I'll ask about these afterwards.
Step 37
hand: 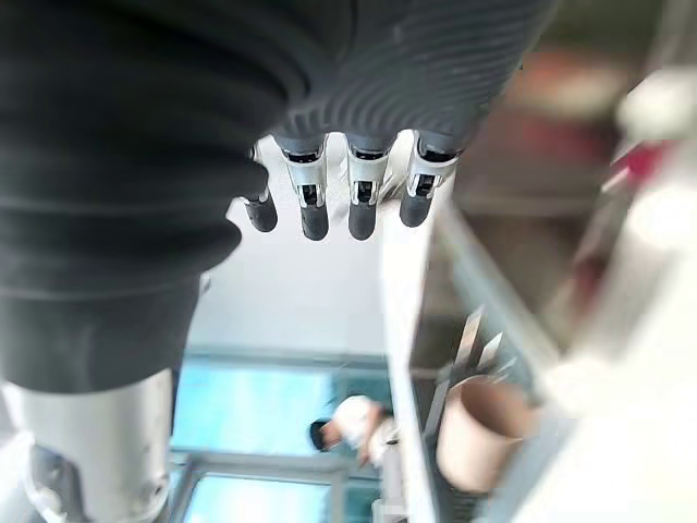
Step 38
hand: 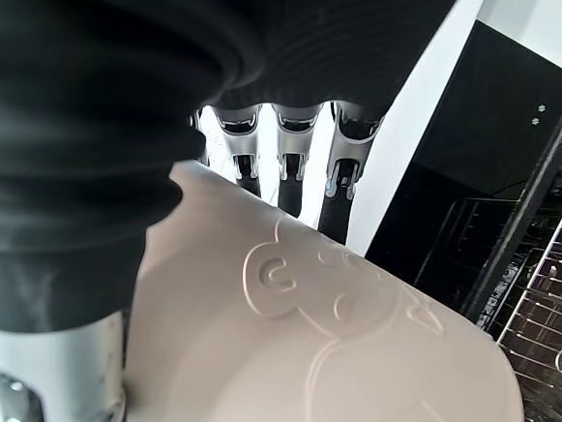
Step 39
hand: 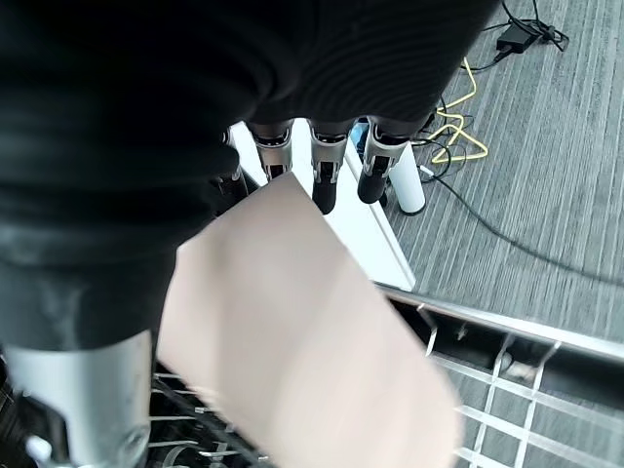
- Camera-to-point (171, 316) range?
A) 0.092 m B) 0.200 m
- A) 0.092 m
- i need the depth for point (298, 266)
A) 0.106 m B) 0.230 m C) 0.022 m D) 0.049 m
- A) 0.106 m
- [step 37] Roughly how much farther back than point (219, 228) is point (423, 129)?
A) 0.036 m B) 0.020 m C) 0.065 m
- A) 0.036 m
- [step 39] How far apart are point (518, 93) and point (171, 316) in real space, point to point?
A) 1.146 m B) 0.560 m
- A) 1.146 m
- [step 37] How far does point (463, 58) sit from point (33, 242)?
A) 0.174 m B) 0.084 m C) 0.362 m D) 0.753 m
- B) 0.084 m
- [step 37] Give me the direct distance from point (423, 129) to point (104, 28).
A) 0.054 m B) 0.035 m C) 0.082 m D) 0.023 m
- C) 0.082 m
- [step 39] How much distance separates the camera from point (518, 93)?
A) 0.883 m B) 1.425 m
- A) 0.883 m
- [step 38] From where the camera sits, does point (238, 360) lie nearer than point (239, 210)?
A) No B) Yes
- B) Yes
